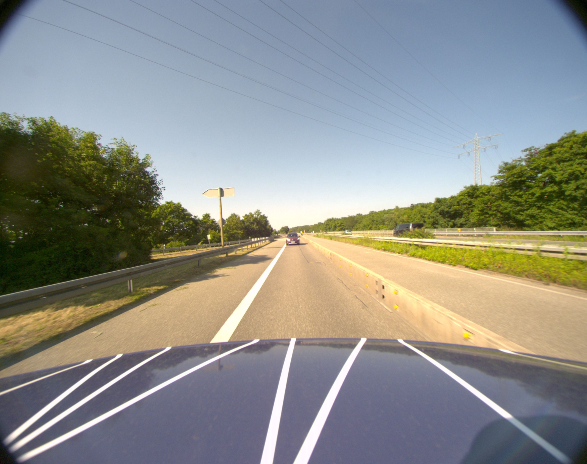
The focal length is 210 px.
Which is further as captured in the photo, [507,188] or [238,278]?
[507,188]

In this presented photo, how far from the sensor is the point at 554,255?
5875 mm

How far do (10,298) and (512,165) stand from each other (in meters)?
36.9

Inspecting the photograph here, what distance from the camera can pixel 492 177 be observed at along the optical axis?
82.6 feet

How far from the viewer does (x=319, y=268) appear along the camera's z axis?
927 centimetres

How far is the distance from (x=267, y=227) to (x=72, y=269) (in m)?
61.4

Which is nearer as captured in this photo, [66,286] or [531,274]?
[531,274]

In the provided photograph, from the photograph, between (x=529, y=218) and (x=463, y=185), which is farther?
(x=463, y=185)

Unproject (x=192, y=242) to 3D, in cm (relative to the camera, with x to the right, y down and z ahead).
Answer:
(-1842, 187, 3796)

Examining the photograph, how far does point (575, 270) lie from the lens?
17.3 ft

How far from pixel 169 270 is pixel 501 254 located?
11455 millimetres

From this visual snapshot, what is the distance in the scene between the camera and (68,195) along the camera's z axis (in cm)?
871

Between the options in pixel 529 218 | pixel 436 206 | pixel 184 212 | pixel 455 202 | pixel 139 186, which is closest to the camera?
pixel 139 186

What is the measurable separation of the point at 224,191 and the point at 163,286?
12986 millimetres

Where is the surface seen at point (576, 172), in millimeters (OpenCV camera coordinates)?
(23254, -4880, 17133)

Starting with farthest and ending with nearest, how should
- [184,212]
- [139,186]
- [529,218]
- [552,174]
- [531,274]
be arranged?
[184,212] > [529,218] > [552,174] > [139,186] > [531,274]

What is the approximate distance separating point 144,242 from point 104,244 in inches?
347

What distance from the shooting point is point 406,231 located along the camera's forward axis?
15432 millimetres

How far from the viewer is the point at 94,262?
9.07 meters

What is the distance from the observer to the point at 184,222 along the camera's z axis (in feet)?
127

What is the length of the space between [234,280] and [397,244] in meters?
12.1

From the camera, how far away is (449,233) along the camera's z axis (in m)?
28.7

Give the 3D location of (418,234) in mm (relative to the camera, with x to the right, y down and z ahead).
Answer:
(8658, 177, 14357)
